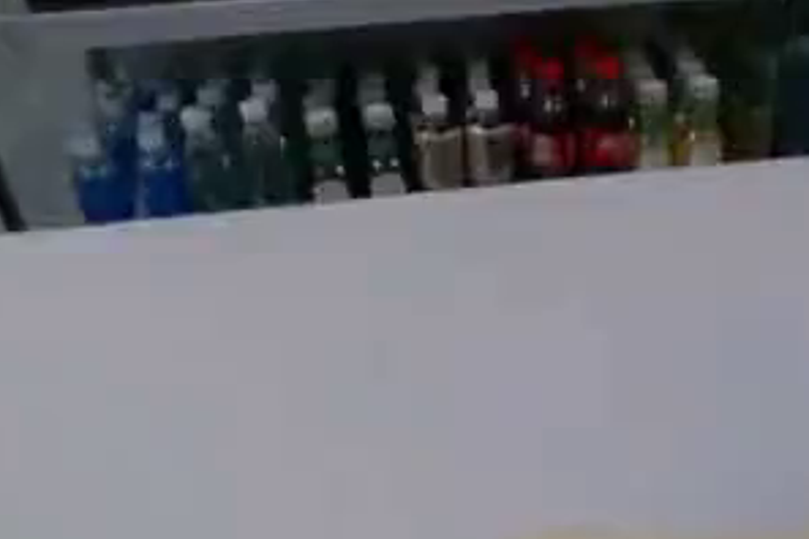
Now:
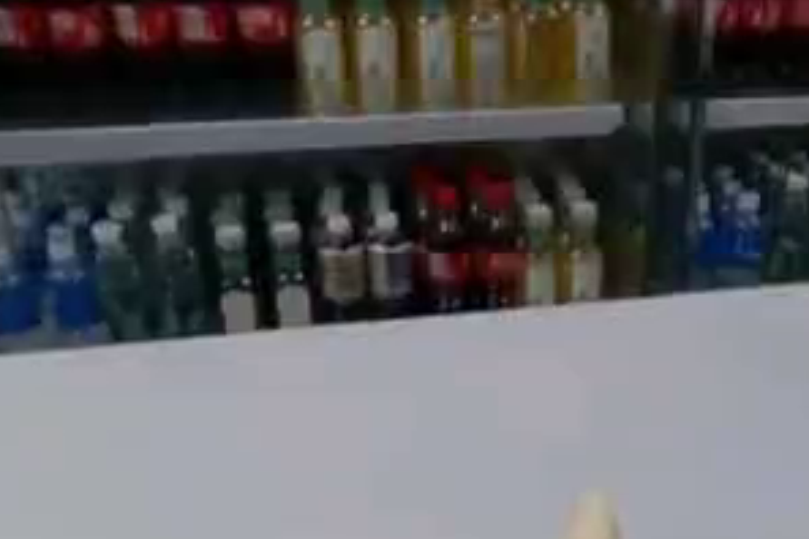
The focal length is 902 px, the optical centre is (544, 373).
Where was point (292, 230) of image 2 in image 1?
[386, 112]
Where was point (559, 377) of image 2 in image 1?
[693, 253]
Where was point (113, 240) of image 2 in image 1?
[202, 128]
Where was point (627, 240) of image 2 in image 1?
[750, 121]
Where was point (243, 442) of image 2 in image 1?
[305, 331]
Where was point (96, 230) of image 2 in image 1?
[185, 116]
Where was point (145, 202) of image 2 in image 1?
[235, 87]
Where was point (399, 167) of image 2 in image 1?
[498, 43]
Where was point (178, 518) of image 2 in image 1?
[222, 424]
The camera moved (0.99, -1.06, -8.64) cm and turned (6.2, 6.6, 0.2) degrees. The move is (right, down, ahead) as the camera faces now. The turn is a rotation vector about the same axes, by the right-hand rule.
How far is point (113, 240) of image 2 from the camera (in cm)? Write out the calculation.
Match in image 1: (202, 128)
Lens distortion: small
Corrected for the turn = (202, 128) rotated by (-6.2, -6.6, -0.2) degrees = (86, 222)
Disparity in x = 86 − 113 = -27 px
Pixels from centre = 86 − 544 = -458 px
Depth = (focal length × move right − pixels from centre × move ahead) / disparity = (902 × 0.99 − (-458) × (-8.64)) / (-27) = (892.98 − 3957.12) / (-27) = -3064.14 / (-27) = 113.5 cm
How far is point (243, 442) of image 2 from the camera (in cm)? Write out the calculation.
Match in image 1: (305, 331)
Lens distortion: small
Corrected for the turn = (305, 331) rotated by (-6.2, -6.6, -0.2) degrees = (189, 430)
Disparity in x = 189 − 243 = -54 px
Pixels from centre = 189 − 544 = -355 px
Depth = (focal length × move right − pixels from centre × move ahead) / disparity = (902 × 0.99 − (-355) × (-8.64)) / (-54) = (892.98 − 3067.2) / (-54) = -2174.22 / (-54) = 40.3 cm
